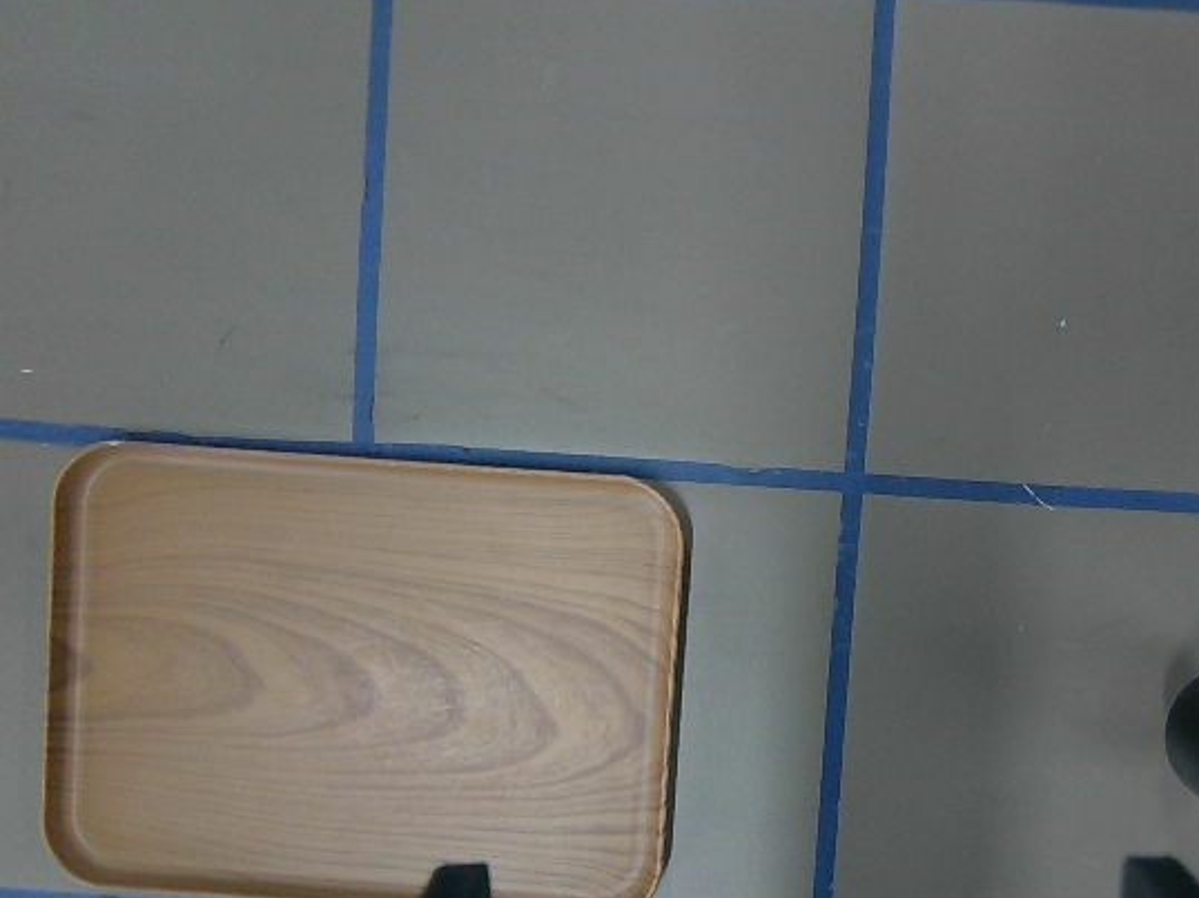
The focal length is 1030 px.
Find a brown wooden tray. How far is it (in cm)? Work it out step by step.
Position in the image: (339, 674)
Edges: (51, 661), (674, 704)
Apparent size = √((674 − 51)² + (704 − 661)²) = 624 px
True size ≈ 31.2 cm
Distance from the camera = focal length × true size / apparent size = 1030 × 31.2 / 624 = 51.5 cm
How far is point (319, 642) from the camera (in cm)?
51.6
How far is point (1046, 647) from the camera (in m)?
0.51
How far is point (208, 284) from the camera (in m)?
0.51
